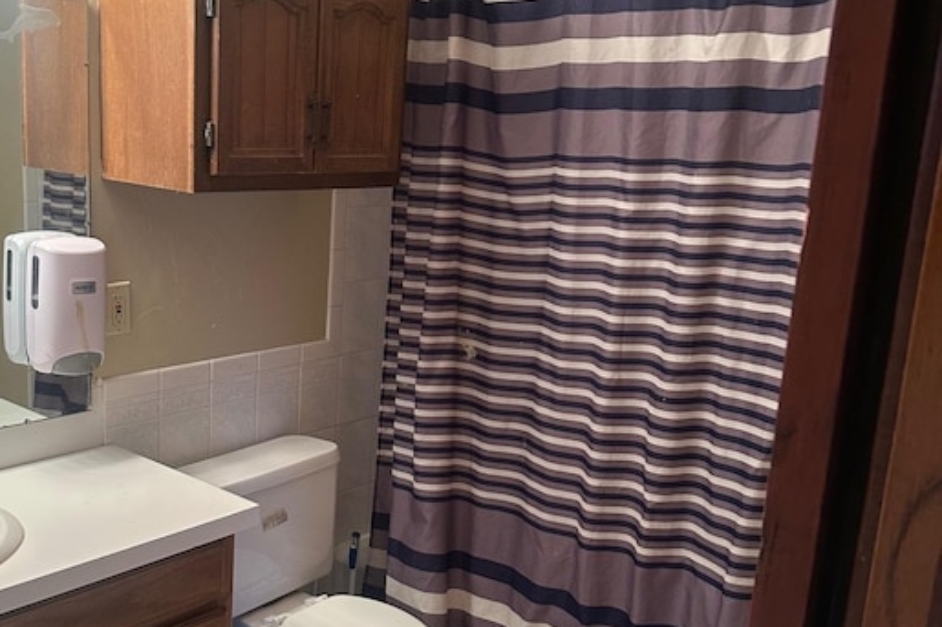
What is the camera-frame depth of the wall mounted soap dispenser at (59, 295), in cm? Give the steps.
Edges: (53, 231), (54, 376)
Actual span across the view ≈ 29.8 cm
Span in pixels = √((54 − 53)² + (376 − 231)²) = 145 px
Focal length ≈ 1100 px
Distance from the camera = focal length × actual span / span in pixels = 1100 × 29.8 / 145 = 226.1 cm
